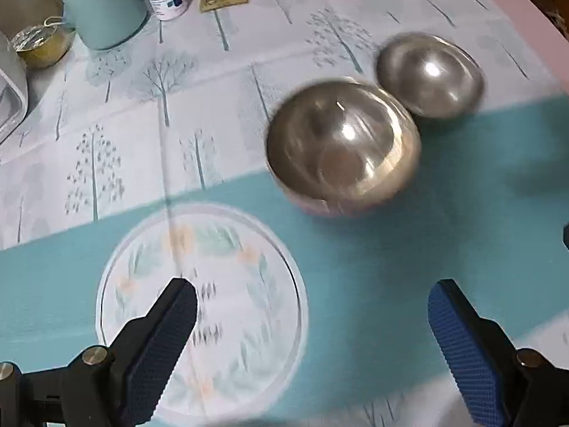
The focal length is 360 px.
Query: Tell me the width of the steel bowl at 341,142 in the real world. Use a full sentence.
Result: The steel bowl at 341,142 has a width of 12.1 cm.
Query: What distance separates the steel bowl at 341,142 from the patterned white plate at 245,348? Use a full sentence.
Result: Going straight from the steel bowl at 341,142 to the patterned white plate at 245,348 covers 19.5 cm.
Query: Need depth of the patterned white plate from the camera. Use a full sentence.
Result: Seen from the camera, the patterned white plate lies at a depth of 27.2 cm.
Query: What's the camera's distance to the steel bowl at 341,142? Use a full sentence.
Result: From where the picture was taken, the steel bowl at 341,142 is about 30.9 cm away.
